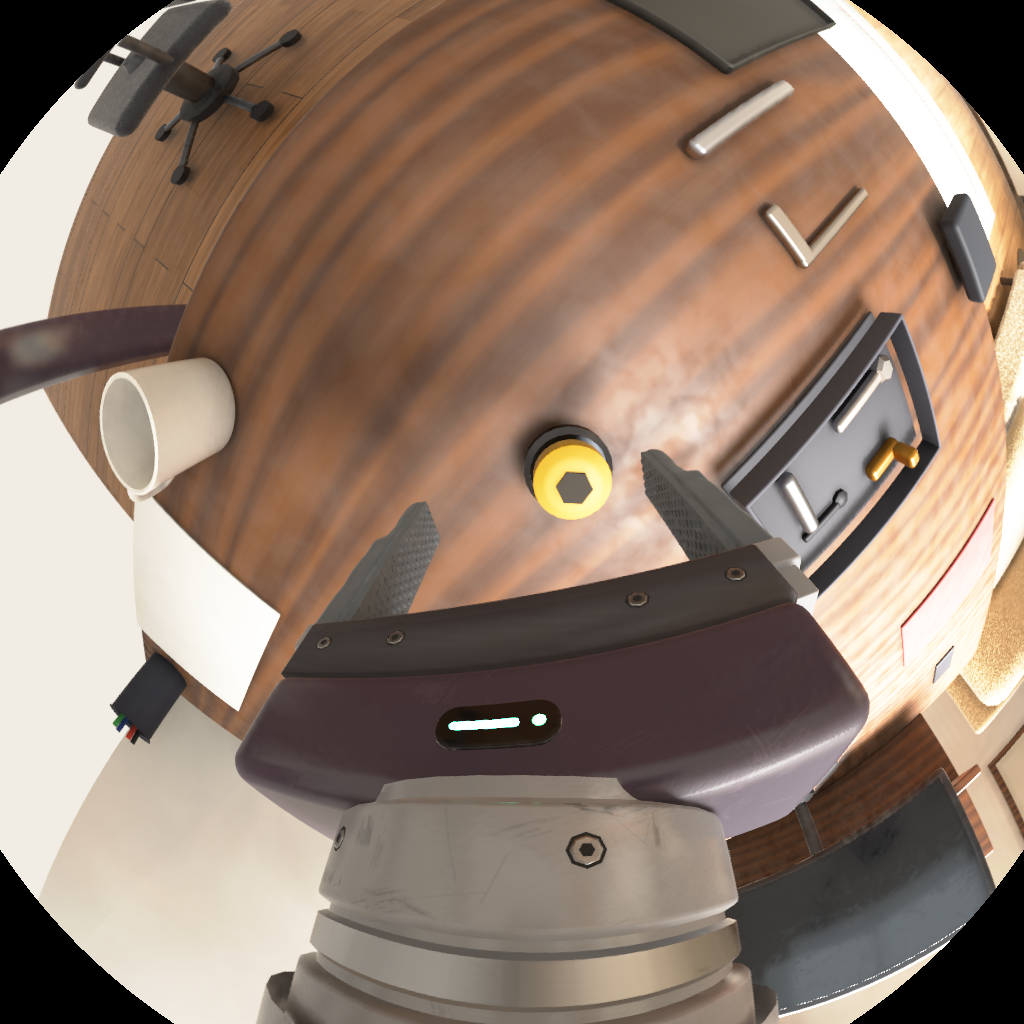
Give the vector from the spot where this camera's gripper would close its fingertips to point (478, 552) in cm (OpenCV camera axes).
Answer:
(-3.8, 3.8, 9.6)

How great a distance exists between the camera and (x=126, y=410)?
16.8 cm

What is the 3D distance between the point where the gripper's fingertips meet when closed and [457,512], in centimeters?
9.7

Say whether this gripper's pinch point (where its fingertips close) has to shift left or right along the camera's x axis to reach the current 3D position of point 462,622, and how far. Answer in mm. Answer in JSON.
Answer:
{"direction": "left", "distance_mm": 22}

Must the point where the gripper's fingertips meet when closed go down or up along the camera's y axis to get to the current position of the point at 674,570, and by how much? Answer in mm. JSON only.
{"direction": "down", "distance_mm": 19}

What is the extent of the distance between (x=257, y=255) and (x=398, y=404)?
173mm

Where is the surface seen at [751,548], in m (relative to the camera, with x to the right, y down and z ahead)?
(0.051, 0.008, 0.067)

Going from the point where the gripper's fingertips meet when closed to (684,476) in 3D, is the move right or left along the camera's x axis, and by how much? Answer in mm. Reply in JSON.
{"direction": "right", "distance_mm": 54}

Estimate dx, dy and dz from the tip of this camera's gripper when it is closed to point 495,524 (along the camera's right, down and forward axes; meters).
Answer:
(-0.024, 0.016, 0.085)

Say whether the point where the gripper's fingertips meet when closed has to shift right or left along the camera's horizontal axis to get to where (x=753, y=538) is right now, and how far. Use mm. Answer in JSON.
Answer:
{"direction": "right", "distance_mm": 54}

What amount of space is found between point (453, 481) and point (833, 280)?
34.5cm

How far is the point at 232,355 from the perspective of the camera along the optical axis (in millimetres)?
215

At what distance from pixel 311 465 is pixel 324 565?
9.2 cm

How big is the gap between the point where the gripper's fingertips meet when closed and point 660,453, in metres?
0.07

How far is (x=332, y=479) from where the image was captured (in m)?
0.26

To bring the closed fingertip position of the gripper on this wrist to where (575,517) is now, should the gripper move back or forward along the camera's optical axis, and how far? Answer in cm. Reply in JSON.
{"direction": "forward", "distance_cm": 4.3}

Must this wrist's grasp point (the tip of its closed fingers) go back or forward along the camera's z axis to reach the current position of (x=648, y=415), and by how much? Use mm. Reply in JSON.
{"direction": "forward", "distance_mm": 46}

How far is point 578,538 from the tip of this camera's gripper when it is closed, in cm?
9.9

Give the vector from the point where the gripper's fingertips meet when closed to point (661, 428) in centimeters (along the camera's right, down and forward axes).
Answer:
(9.0, -5.0, 4.9)

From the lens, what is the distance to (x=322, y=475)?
0.26 metres
